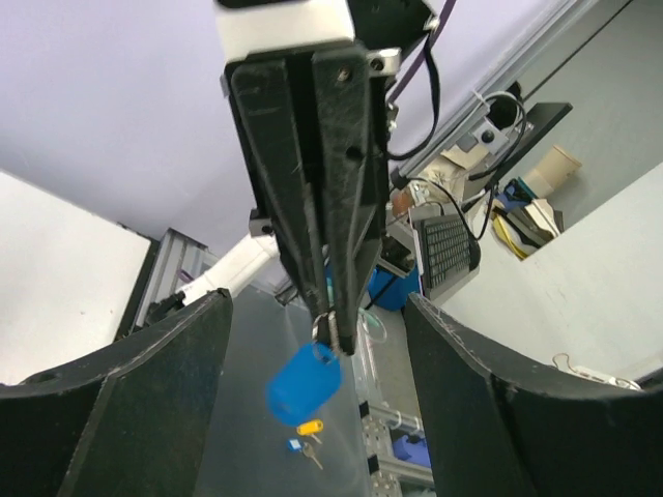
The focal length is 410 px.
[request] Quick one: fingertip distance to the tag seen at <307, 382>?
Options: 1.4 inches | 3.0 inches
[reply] 1.4 inches
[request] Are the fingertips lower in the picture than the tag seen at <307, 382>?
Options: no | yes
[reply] no
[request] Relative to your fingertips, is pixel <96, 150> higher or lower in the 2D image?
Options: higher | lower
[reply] higher
